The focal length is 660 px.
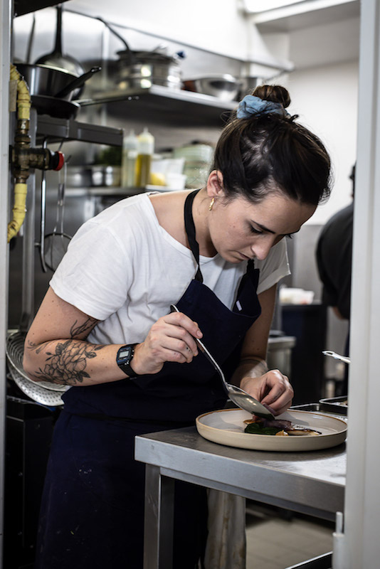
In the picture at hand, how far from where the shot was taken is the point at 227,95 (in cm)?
362

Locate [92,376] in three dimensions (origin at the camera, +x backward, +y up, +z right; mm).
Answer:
(-1407, -195, -207)

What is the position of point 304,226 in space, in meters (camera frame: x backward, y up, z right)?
(-5.54, 0.48, 0.96)

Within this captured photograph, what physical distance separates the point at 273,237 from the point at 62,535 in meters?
0.81

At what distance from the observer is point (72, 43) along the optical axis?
10.9 feet

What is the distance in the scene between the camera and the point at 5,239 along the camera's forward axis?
149 centimetres

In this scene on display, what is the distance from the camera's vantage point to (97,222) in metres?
1.42

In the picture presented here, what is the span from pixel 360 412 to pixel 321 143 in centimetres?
66

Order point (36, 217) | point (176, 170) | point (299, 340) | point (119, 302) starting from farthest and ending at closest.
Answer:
point (299, 340), point (176, 170), point (36, 217), point (119, 302)

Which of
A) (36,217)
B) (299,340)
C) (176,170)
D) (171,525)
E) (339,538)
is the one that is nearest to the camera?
(339,538)

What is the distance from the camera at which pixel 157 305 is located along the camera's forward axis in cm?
151

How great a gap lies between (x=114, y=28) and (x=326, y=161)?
2.59 metres

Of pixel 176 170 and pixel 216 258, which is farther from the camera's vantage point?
pixel 176 170

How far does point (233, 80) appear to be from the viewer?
3.59m

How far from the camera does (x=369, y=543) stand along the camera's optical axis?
86cm

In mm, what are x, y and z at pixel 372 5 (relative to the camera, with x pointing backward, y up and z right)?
(-863, 363, 237)

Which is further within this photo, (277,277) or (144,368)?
(277,277)

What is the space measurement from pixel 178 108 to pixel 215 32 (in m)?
0.88

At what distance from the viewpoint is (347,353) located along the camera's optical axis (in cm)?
352

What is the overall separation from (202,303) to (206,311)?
0.02m

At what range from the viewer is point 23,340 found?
2117 millimetres

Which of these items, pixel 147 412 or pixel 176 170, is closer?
pixel 147 412

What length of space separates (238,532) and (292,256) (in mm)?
2969
